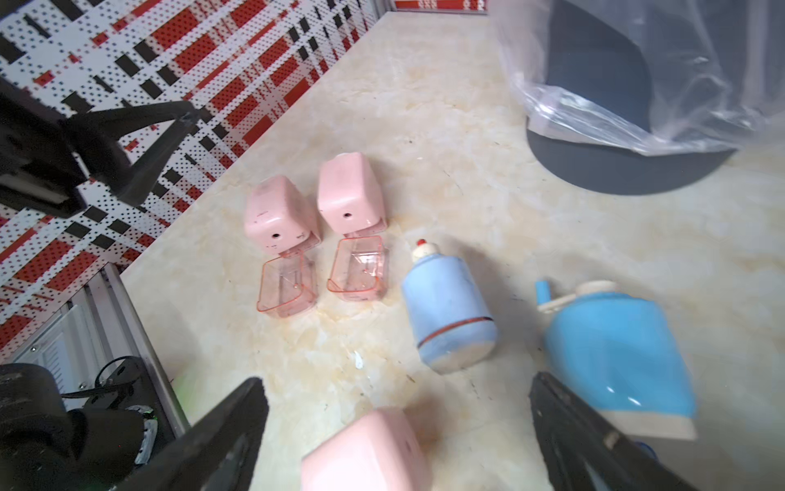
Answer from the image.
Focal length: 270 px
For the fingers to line up with the bright blue sharpener at pixel <616, 353>, the hand should shift 12.2 cm to the right.
The horizontal offset in the image from the tool tip to the inner sharpener at pixel <350, 195> is 4.7 cm to the left.
Measured against the claw, the inner tray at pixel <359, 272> lies left.
From the lens, the outer sharpener at pixel <279, 213> is about 29.0 cm away.
The left/right displacement of the outer sharpener at pixel <279, 213> relative to the tool tip is 12.5 cm to the left.
Relative to the gripper, the pale blue sharpener at pixel <448, 309> is on the right.
